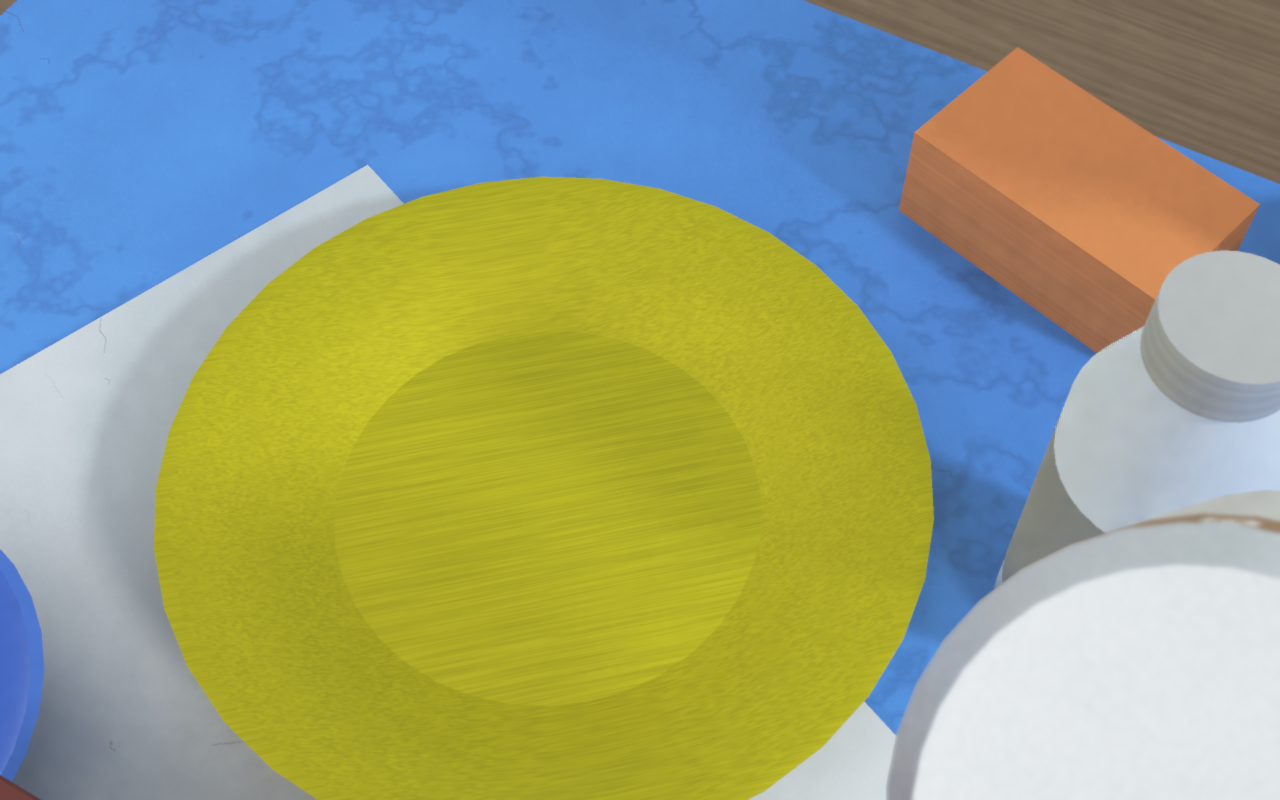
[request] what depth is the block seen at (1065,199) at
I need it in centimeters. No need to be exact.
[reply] Around 44 cm.
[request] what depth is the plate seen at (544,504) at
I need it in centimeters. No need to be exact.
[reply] Around 42 cm.
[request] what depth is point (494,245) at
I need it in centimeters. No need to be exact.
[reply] Around 46 cm.
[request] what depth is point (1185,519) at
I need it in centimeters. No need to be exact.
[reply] Around 18 cm.
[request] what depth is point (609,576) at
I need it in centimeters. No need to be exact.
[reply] Around 41 cm.
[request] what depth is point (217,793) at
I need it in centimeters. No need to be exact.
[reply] Around 39 cm.
